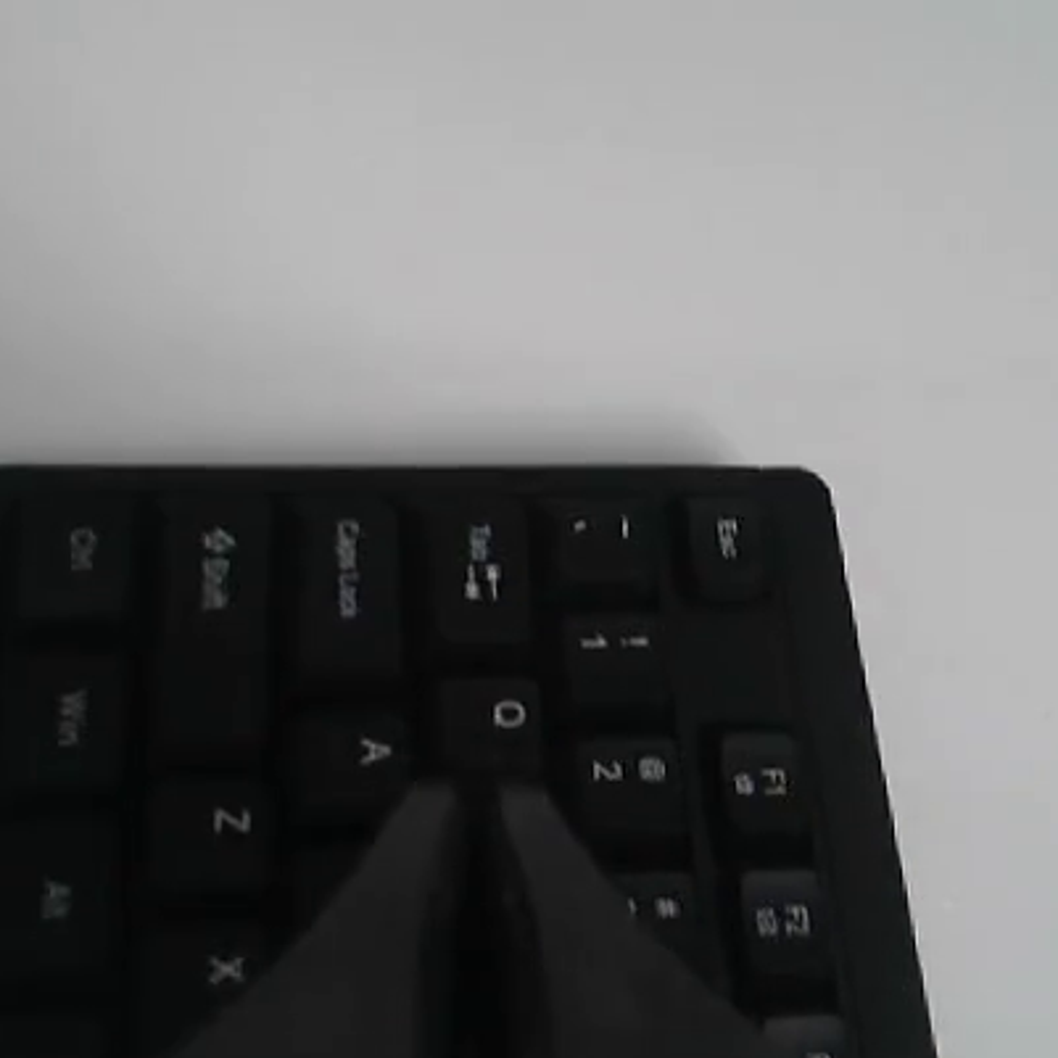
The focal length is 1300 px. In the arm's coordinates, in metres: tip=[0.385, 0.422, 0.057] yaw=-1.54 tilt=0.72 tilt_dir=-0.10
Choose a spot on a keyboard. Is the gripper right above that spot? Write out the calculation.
Keyboard: at (162, 687)
Spot straight below the gripper: (397, 988)
Error right in the image ≈ -0.035 m
Error up in the image ≈ 0.037 m
Image right, in the arm's axes = (cos(yaw), sin(yaw)) = (cos(-1.54), sin(-1.54)) = (0.031, -1.000)
Image up, in the arm's axes = (-sin(yaw), cos(yaw)) = (1.000, 0.031)
Move = error right × image right + error up × image up = -0.035 × (0.031, -1.000) + 0.037 × (1.000, 0.031) = (0.036, 0.036) m
New position = tip + move = (0.385, 0.422) + (0.036, 0.036) = (0.421, 0.458) m
Distance to move = √(0.036² + 0.036²) = 0.051 m
Lined up (within 0.02 m)? 0.051 ≥ 0.02, so no
